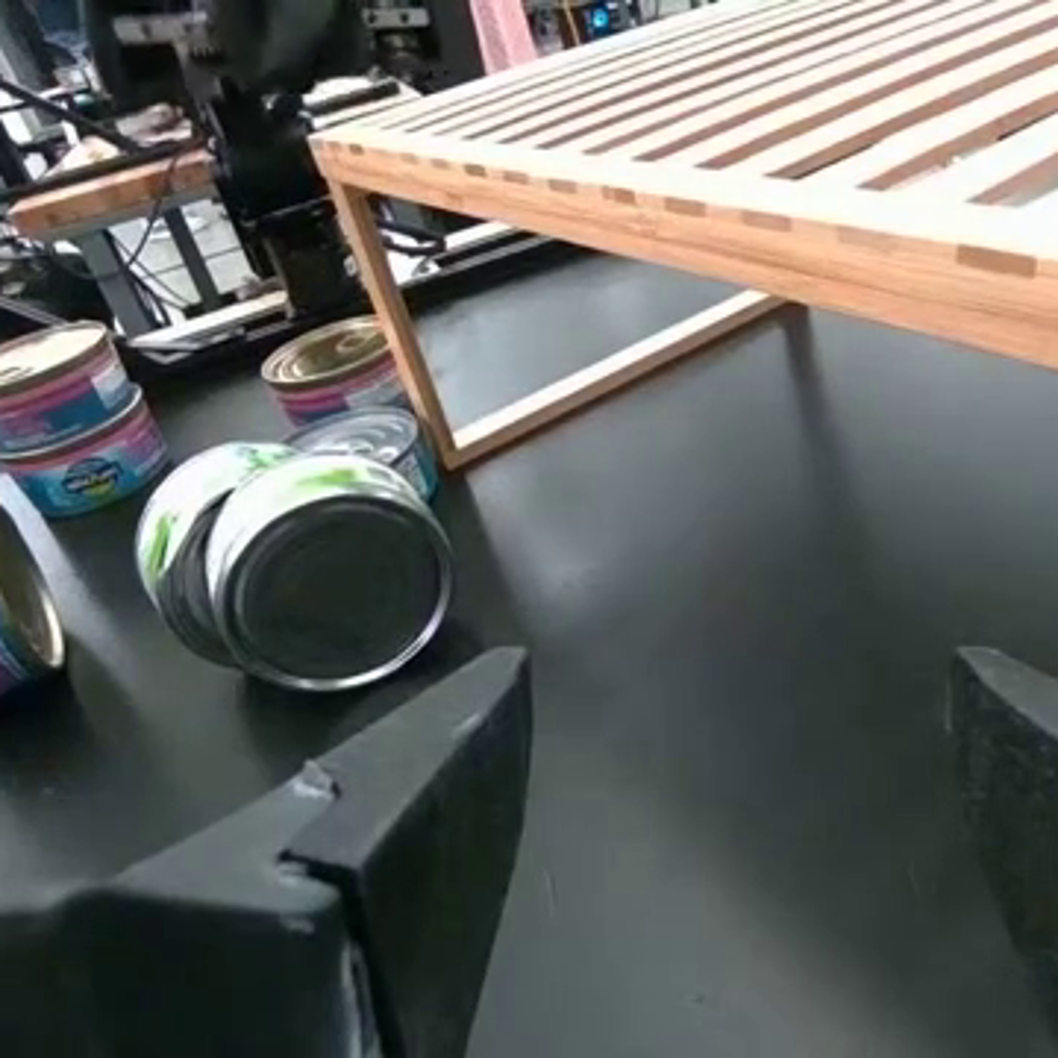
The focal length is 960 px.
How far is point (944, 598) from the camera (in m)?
0.341
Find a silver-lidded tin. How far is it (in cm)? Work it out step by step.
Pixel: (324, 553)
Endpoints: (207, 571), (451, 571)
Apparent size = 451 − 207 = 244 px
Actual size ≈ 8.5 cm
Distance from the camera = focal length × actual size / apparent size = 960 × 8.5 / 244 = 33.4 cm
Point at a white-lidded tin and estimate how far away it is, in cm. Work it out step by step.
Pixel: (189, 498)
Endpoints: (173, 630), (231, 444)
Apparent size = √((231 − 173)² + (630 − 444)²) = 195 px
Actual size ≈ 7.1 cm
Distance from the camera = focal length × actual size / apparent size = 960 × 7.1 / 195 = 35.0 cm
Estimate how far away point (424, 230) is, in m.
0.804
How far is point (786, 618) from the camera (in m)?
0.349
